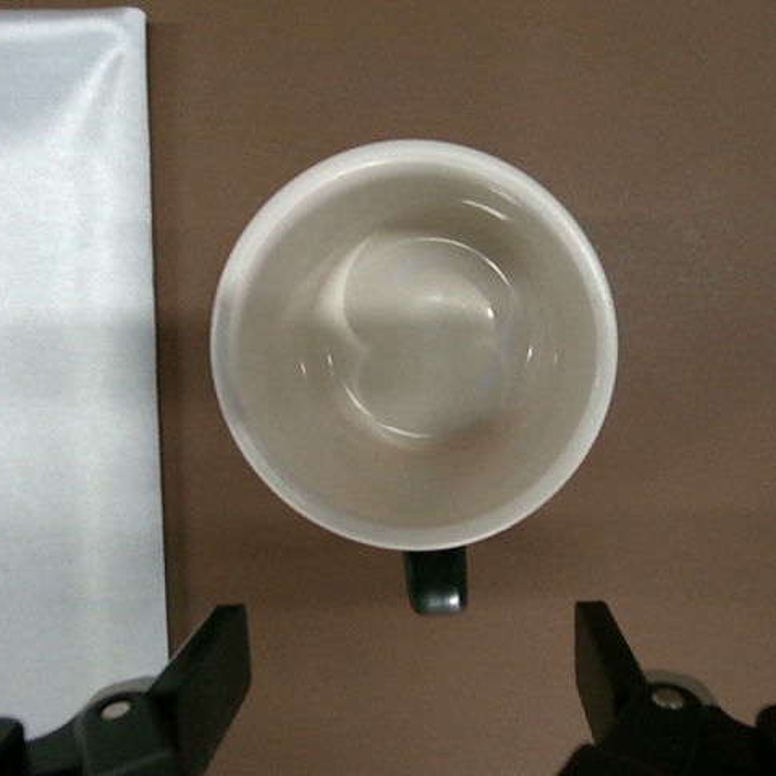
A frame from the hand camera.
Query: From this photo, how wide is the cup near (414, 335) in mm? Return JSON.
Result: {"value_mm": 105}
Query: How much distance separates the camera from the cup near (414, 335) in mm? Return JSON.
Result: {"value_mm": 209}
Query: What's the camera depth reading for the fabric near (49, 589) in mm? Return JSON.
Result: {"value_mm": 221}
